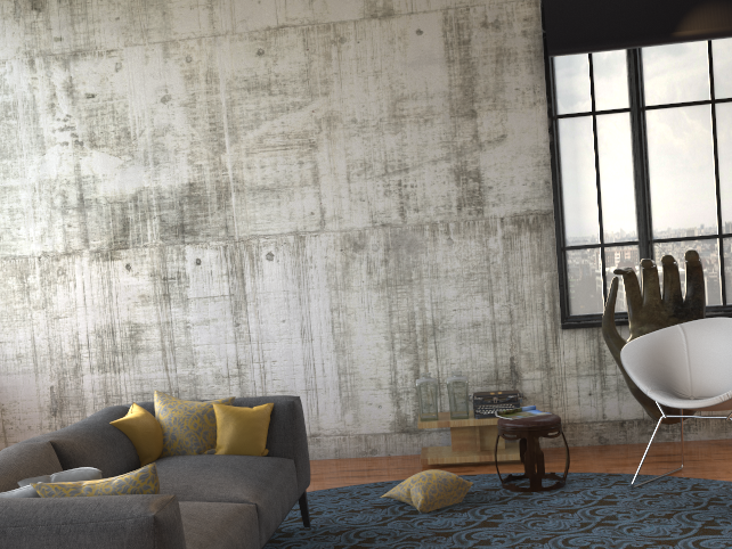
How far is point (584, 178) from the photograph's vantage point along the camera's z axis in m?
8.15

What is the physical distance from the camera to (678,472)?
22.8ft

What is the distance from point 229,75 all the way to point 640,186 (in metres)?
3.37

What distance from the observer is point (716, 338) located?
682 cm

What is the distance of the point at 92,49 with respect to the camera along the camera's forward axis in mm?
8320

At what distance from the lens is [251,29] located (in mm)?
8214

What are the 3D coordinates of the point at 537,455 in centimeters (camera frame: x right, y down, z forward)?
(111, 117, 658)

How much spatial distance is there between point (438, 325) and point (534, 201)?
1.23m

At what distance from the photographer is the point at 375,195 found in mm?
8163

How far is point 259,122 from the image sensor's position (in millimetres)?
8222

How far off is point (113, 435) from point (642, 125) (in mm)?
4897

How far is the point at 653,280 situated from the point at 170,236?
12.5ft

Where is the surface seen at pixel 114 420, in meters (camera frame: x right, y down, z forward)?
(-1.39, 0.81, 5.49)

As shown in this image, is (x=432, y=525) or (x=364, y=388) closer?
(x=432, y=525)

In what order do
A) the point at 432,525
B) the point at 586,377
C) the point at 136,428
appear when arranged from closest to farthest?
1. the point at 136,428
2. the point at 432,525
3. the point at 586,377

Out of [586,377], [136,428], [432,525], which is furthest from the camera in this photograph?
[586,377]

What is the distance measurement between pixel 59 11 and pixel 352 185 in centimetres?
284

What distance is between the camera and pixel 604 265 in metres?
8.14

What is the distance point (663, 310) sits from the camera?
757 cm

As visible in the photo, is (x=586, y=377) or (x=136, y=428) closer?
(x=136, y=428)

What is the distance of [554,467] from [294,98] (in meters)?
3.52

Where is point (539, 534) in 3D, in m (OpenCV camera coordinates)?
(0.96, 1.44, 5.60)

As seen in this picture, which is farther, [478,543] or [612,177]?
[612,177]
